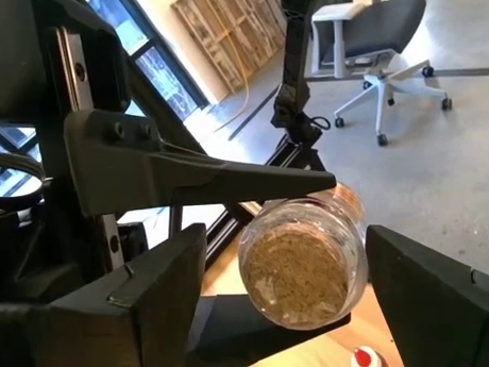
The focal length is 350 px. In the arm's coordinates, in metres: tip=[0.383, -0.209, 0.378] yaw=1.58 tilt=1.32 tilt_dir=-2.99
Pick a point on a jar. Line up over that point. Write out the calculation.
Jar: at (303, 262)
Spot straight below the gripper: (284, 238)
Offset right in the picture ≈ 0.007 m
Offset up in the picture ≈ -0.017 m
Picture right, in the arm's axes = (cos(yaw), sin(yaw)) = (cos(1.58), sin(1.58)) = (-0.009, 1.000)
Picture up, in the arm's axes = (-sin(yaw), cos(yaw)) = (-1.000, -0.009)
Move = offset right × picture right + offset up × picture up = 0.007 × (-0.009, 1.000) + (-0.017) × (-1.000, -0.009) = (0.017, 0.007) m
Goal = tip + move = (0.383, -0.209) + (0.017, 0.007) = (0.400, -0.202) m
Distance to move = √(0.017² + 0.007²) = 0.018 m
Lined up before the move (within 0.02 m)? 0.018 < 0.02, so yes
